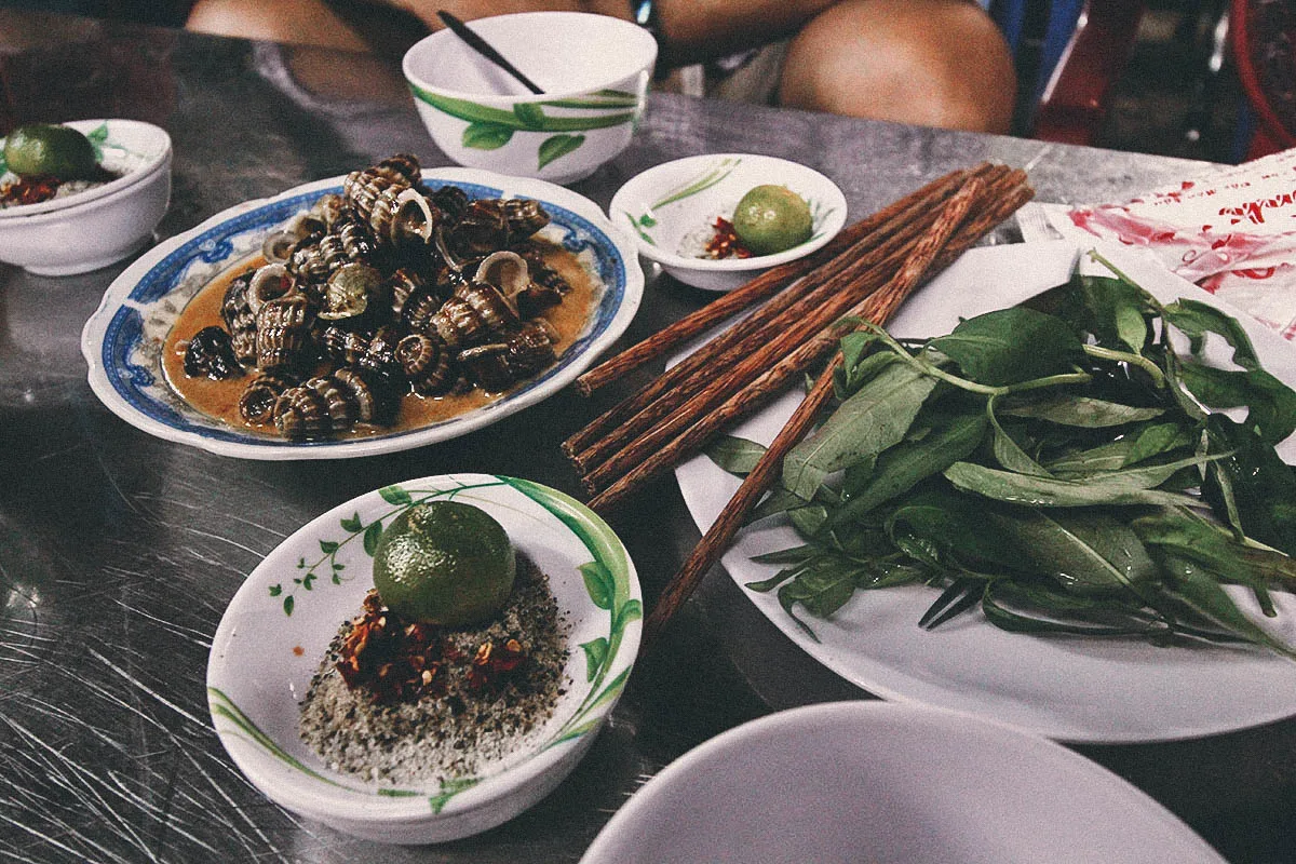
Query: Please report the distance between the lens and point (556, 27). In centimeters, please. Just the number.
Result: 55.5
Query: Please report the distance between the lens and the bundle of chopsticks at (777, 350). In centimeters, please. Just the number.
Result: 36.3
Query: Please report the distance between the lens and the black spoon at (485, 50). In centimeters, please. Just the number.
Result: 52.7
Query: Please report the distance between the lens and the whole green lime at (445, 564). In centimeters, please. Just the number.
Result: 27.3
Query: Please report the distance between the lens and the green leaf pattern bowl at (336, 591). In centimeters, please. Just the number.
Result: 29.6
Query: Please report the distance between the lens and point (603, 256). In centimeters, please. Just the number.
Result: 42.1
